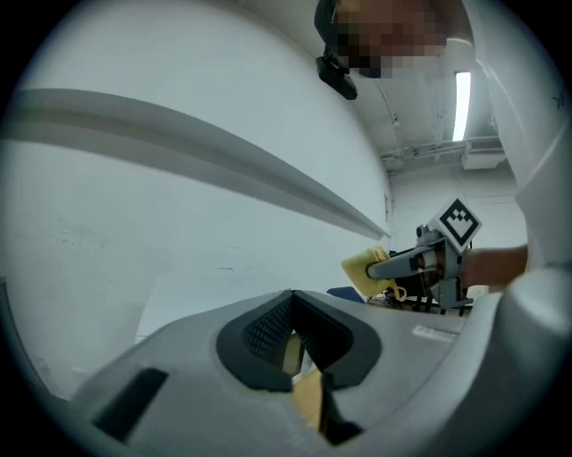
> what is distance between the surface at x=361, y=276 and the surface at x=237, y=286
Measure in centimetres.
55.6 centimetres
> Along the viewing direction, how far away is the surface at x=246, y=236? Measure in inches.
24.6 inches
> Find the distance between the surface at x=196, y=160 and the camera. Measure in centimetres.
47.3 centimetres
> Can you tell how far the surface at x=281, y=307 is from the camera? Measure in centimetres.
8.8 centimetres
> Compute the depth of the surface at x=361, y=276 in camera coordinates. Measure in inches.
7.9 inches
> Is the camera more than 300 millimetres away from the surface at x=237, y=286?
yes
